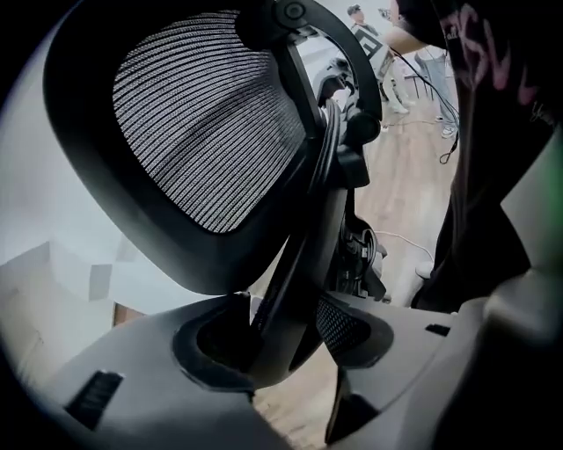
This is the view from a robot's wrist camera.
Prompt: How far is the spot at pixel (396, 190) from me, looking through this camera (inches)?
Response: The camera is 37.6 inches from the spot at pixel (396, 190).

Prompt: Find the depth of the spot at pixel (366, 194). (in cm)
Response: It's roughly 115.5 centimetres from the lens.

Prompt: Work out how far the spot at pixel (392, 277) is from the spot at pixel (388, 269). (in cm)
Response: Looks like 6.5 centimetres.

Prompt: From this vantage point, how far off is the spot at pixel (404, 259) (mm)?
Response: Around 726 millimetres.

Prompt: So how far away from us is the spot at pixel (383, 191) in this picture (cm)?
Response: The spot at pixel (383, 191) sits about 103.8 centimetres away.

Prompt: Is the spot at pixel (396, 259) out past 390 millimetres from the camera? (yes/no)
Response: yes

